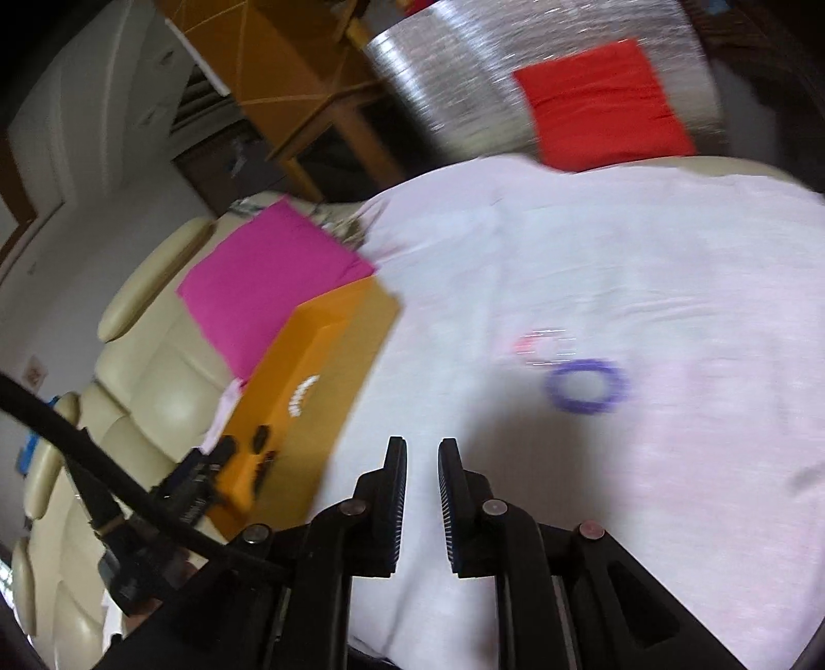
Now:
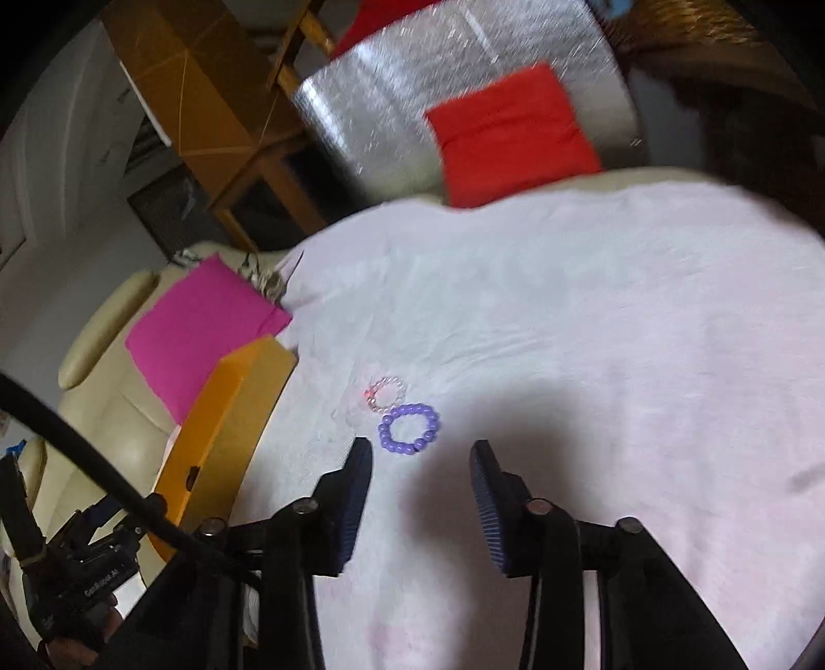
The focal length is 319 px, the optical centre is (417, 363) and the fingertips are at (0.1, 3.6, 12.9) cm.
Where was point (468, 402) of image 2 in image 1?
[654, 360]
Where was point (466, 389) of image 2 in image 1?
[647, 347]
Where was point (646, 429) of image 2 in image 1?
[806, 401]
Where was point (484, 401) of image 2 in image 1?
[671, 361]
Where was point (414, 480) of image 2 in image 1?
[599, 444]
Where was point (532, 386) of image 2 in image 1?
[717, 350]
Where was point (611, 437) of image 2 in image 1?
[785, 405]
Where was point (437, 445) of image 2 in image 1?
[626, 406]
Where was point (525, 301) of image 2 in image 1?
[677, 266]
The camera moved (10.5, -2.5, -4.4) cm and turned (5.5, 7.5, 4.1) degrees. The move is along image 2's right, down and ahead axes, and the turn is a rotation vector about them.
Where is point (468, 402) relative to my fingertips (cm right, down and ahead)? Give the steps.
In image 1: (654, 360)
Lens distortion: too large to triangulate
Estimated depth ~ 25.3 cm
Right of the camera = (x - centre x) * depth / focal length = (468 - 417) * 25.3 / 319 = 4.0 cm
Down from the camera = (y - centre y) * depth / focal length = (402 - 363) * 25.3 / 319 = 3.1 cm
From the fingertips = (right, down, depth) - fingertips = (4.0, 3.1, 25.3) - (0.1, 3.6, 12.9) = (3.9, -0.5, 12.4) cm
Is that point where the fingertips would close? no
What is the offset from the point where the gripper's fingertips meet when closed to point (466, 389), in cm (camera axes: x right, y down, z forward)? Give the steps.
In image 1: (647, 347)
Lens distortion: too large to triangulate
Estimated depth ~ 26.3 cm
Right of the camera = (x - centre x) * depth / focal length = (466 - 417) * 26.3 / 319 = 4.0 cm
Down from the camera = (y - centre y) * depth / focal length = (389 - 363) * 26.3 / 319 = 2.1 cm
From the fingertips = (right, down, depth) - fingertips = (4.0, 2.1, 26.3) - (0.1, 3.6, 12.9) = (3.9, -1.5, 13.4) cm
Is that point where the fingertips would close? no
